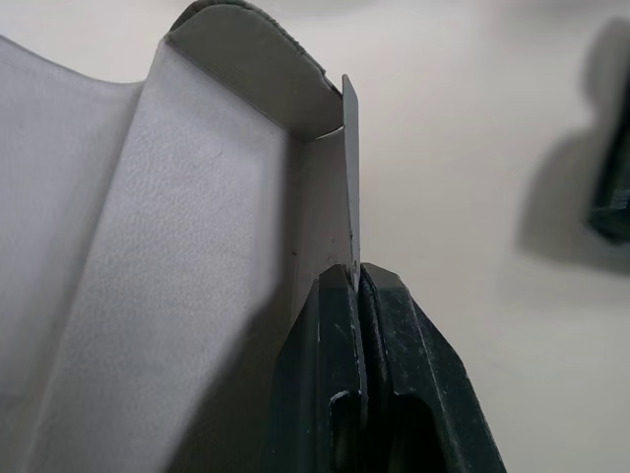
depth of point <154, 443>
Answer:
0.074 m
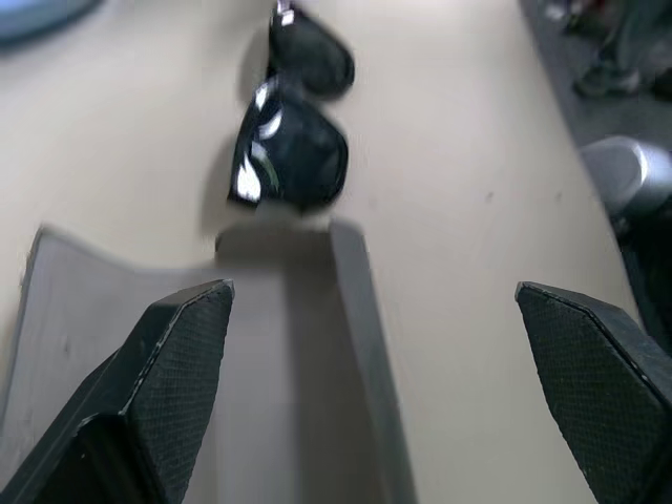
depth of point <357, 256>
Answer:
0.176 m
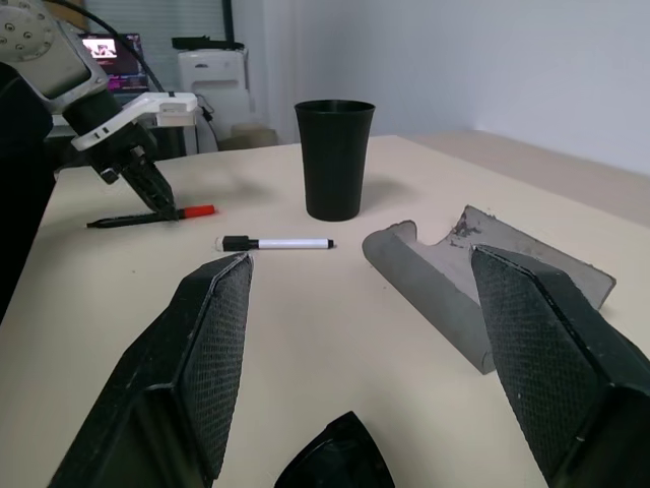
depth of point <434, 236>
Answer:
0.396 m
